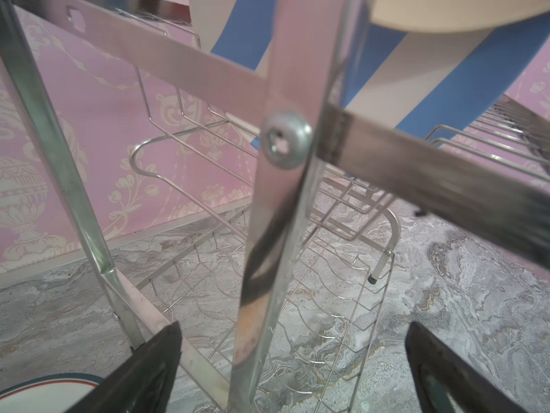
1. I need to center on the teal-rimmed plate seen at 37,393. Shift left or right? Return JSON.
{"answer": "left"}
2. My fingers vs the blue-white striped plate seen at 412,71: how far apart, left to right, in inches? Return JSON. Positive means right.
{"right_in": 2.4}
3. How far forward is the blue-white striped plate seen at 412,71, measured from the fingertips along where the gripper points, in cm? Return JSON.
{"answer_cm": 7.0}
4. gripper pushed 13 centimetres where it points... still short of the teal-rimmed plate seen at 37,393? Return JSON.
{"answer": false}
